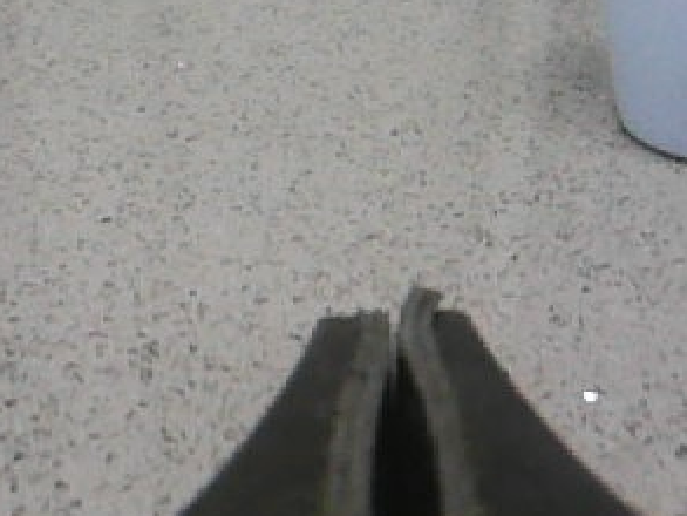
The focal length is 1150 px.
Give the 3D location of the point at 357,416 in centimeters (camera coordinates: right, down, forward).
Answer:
(0.1, 1.3, 9.7)

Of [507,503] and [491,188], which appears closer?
[507,503]

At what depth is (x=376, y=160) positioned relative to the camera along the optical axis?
1.053ft

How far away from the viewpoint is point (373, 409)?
0.329ft

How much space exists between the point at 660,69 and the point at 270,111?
116 millimetres

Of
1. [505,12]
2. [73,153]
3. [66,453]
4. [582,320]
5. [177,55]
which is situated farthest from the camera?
[505,12]

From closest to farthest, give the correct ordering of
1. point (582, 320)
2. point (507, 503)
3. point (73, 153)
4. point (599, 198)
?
1. point (507, 503)
2. point (582, 320)
3. point (599, 198)
4. point (73, 153)

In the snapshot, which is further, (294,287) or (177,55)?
(177,55)

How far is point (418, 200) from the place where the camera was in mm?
302

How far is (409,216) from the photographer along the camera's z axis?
295 mm

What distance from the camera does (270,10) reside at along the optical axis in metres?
0.422

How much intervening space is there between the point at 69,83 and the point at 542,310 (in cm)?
18.4

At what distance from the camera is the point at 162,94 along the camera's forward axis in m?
0.358

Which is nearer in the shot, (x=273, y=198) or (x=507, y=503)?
(x=507, y=503)

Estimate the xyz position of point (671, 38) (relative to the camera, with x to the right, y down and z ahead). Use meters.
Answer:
(0.087, -0.058, 0.297)

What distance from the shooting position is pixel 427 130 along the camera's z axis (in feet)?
1.103

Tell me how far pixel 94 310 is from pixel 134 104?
0.109 m

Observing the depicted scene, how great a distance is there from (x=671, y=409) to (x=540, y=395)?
0.026 metres

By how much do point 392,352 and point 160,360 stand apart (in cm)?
13.9

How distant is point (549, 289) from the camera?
266 mm

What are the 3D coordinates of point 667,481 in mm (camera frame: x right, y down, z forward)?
(59, 40, 214)

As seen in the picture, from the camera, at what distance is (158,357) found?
247mm
